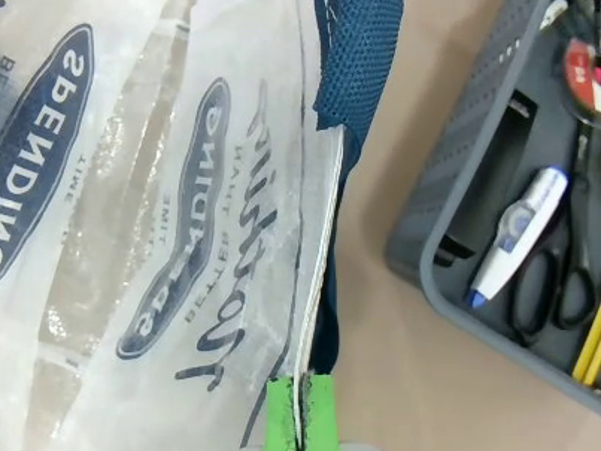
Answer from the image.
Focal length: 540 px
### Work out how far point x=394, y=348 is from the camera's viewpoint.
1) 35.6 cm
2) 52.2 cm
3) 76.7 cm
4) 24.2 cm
1

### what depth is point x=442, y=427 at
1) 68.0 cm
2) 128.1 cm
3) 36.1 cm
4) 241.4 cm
3

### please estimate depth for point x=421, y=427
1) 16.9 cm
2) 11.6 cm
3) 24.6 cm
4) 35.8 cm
4

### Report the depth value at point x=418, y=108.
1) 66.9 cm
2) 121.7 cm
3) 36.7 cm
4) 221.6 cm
3

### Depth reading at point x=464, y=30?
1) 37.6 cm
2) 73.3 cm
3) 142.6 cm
1

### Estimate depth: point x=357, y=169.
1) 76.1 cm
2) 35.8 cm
2

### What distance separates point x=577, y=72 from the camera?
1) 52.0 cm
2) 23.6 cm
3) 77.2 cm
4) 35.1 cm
4

